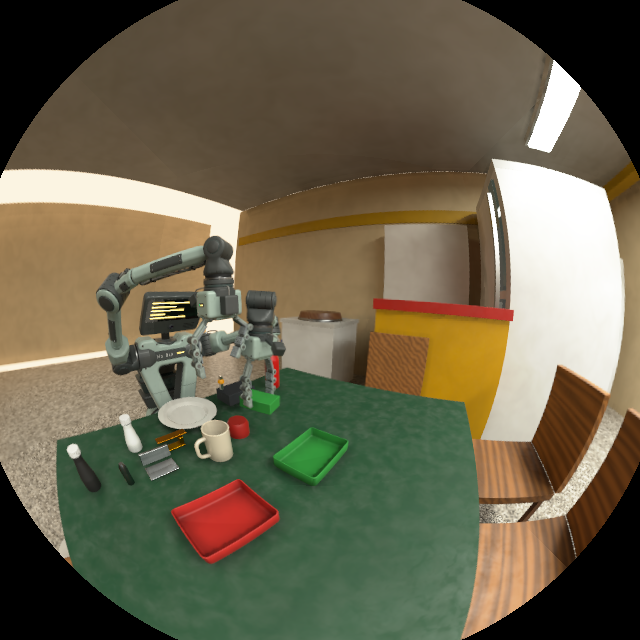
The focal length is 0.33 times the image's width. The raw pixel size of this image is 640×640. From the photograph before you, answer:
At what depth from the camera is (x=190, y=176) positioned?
8.257ft

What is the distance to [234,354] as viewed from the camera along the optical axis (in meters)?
0.43

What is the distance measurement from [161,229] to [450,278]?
6.03m

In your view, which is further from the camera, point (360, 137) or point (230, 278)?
point (360, 137)

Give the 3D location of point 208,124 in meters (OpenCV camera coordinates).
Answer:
(-1.303, -2.284, 1.451)

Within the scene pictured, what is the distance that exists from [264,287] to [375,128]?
3.40m

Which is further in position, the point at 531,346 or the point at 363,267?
the point at 363,267

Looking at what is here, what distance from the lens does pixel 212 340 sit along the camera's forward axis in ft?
2.77

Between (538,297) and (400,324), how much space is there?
122.8 cm

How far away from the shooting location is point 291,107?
139.9 centimetres

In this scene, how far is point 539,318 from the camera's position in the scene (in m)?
1.01

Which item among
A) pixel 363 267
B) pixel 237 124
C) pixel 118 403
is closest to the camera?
pixel 118 403

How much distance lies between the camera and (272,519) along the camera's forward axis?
0.846ft

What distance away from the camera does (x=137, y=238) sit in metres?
3.36

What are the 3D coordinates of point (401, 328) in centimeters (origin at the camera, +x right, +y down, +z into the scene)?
(60.7, 6.3, 149.2)

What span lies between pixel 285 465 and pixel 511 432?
6.577 feet

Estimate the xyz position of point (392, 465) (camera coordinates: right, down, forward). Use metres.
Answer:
(0.194, 0.389, 0.447)

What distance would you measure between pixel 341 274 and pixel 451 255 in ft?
5.56

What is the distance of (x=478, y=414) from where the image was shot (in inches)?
46.80

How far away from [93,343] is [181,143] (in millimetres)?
4320

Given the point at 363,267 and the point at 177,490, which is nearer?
the point at 177,490

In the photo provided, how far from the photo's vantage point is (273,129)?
1.76m

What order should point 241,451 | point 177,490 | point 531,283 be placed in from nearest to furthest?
point 177,490, point 241,451, point 531,283
